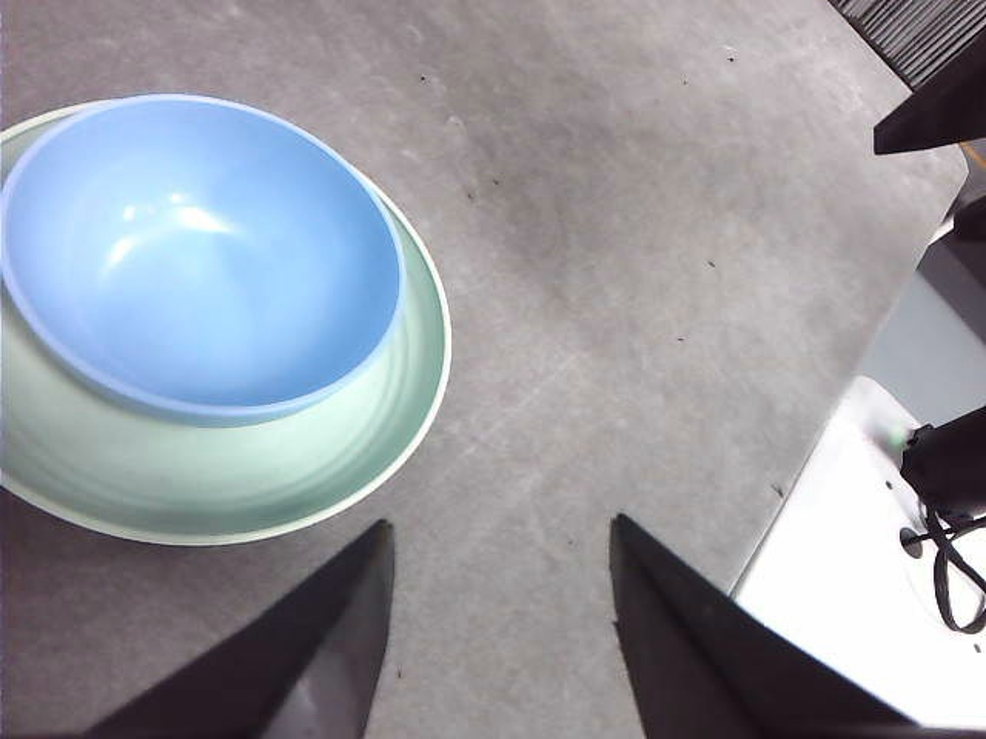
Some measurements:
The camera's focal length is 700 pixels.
Prompt: Which side of the photo is the green plate at (x=117, y=470) not on, right or left?
Response: Right.

Prompt: Rotate the picture 90 degrees clockwise: which edge, bottom or top, is the green plate at (x=117, y=470) now closer to?
Response: Top.

Prompt: Does dragging the blue bowl at (x=204, y=260) rightward take it away from the middle of the image?
Response: No.

Prompt: Taking max over x of the image's centre point and the blue bowl at (x=204, y=260), which would be picked, the object or the centre?
Response: The centre.

